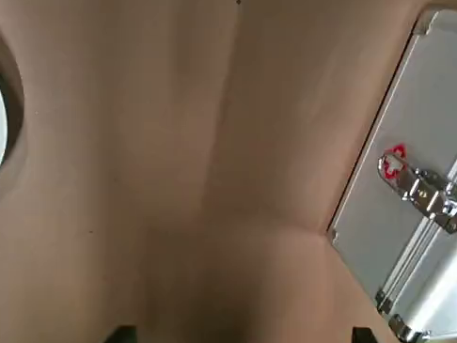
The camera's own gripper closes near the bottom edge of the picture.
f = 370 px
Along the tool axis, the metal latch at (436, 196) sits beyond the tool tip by 12 centimetres.
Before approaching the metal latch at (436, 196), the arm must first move 13 centimetres to the right and 5 centimetres up.
